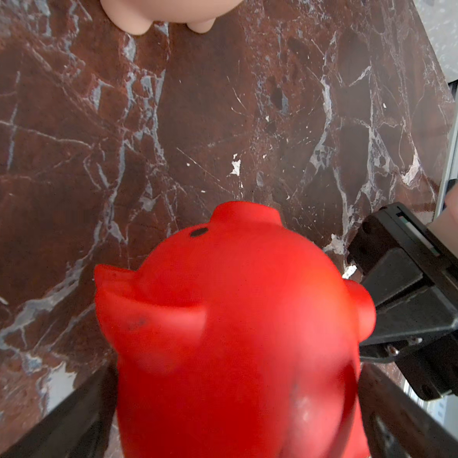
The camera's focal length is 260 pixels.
Relative to the peach-tan piggy bank at column 134, row 15, does the red piggy bank at column 237, row 323 belong to the foreground or the background of the shot?
the foreground
If the image were flipped vertically, which would be further left, the red piggy bank at column 237, row 323 or the peach-tan piggy bank at column 134, row 15?
the peach-tan piggy bank
If you index the photo as a matrix with rows counted from the top, does the peach-tan piggy bank at column 134, row 15 sit in an earlier row than the red piggy bank at column 237, row 323?
yes
A point further along the ray from the peach-tan piggy bank at column 134, row 15 past the red piggy bank at column 237, row 323 lies on which side of the red piggy bank at column 237, row 323, left or right?
right
